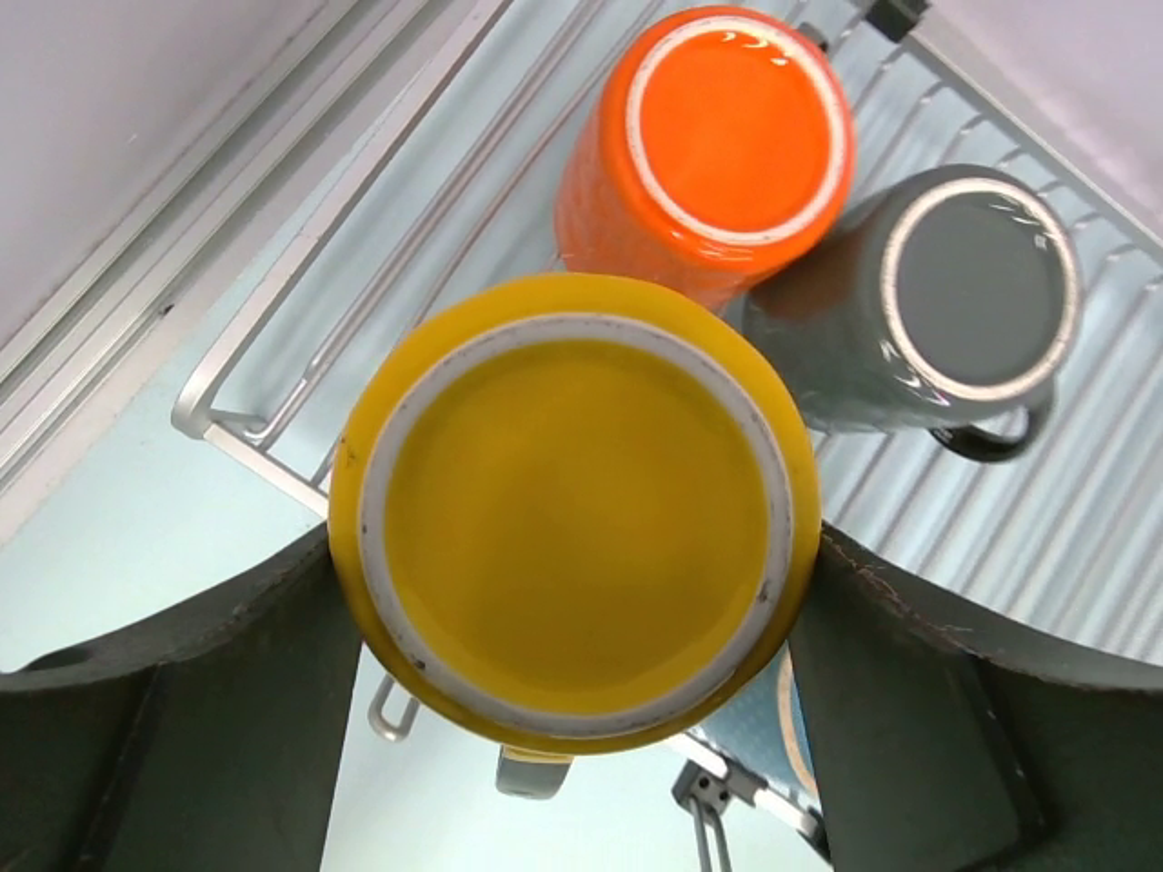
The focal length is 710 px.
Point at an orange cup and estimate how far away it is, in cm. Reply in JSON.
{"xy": [713, 162], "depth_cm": 21.1}
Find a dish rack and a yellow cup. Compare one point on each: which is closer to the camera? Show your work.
Dish rack: pixel (433, 213), depth ≈ 31.8 cm
Yellow cup: pixel (575, 518), depth ≈ 12.0 cm
Compare the depths: 12.0 < 31.8
Closer to the camera: yellow cup
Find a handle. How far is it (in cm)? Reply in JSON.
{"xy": [527, 772], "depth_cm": 17.1}
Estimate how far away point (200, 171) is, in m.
0.302
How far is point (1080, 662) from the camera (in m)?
0.068
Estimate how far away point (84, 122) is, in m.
0.255
